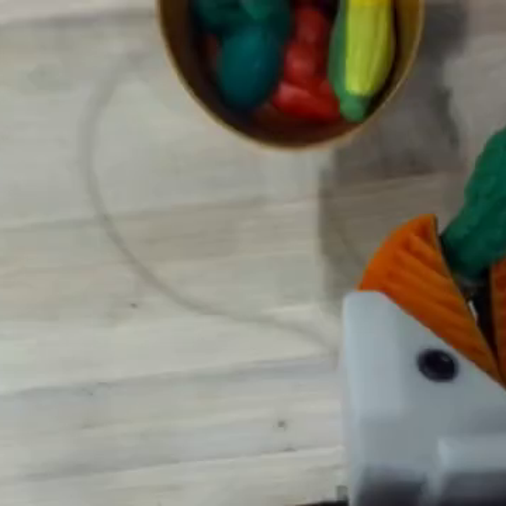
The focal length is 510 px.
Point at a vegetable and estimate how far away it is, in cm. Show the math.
Location: (361, 47)
Opposite edges: (329, 60), (392, 60)
Apparent size = 392 − 329 = 63 px
Actual size ≈ 3.8 cm
Depth = focal length × actual size / apparent size = 510 × 3.8 / 63 = 30.8 cm
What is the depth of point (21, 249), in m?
0.402
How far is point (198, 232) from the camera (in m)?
0.401
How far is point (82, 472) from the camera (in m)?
0.429
